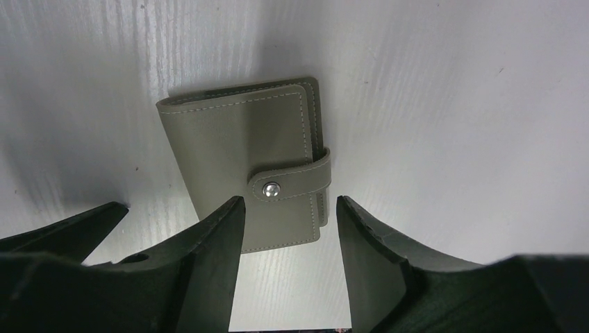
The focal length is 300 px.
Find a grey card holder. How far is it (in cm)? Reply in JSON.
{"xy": [244, 133], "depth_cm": 15.1}
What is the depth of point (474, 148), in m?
0.191
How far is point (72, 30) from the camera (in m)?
0.132
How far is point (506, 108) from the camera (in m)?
0.178
